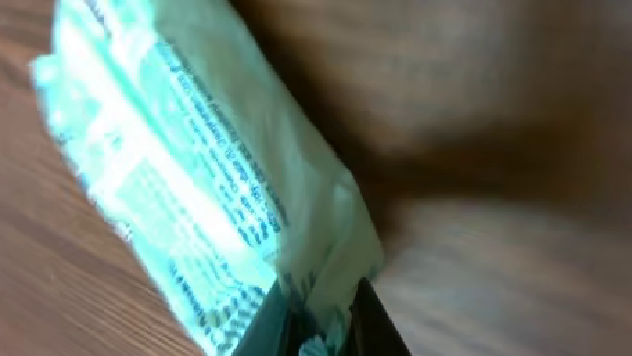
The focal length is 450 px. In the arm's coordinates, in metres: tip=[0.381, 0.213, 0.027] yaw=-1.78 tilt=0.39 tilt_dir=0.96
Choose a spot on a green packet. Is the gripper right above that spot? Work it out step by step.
Green packet: pixel (219, 184)
Going straight down, the gripper lands at: (320, 301)
Offset right in the image ~ -0.022 m
Offset up in the image ~ 0.024 m
Image right, in the arm's axes = (cos(yaw), sin(yaw)) = (cos(-1.78), sin(-1.78)) = (-0.208, -0.978)
Image up, in the arm's axes = (-sin(yaw), cos(yaw)) = (0.978, -0.208)
Move = offset right * image right + offset up * image up = -0.022 * (-0.208, -0.978) + 0.024 * (0.978, -0.208) = (0.028, 0.017) m
New position = tip + move = (0.381, 0.213) + (0.028, 0.017) = (0.409, 0.230) m
Length of the move = sqrt(0.028**2 + 0.017**2) = 0.033 m
Lined up (within 0.02 m)? 0.033 >= 0.02, so no
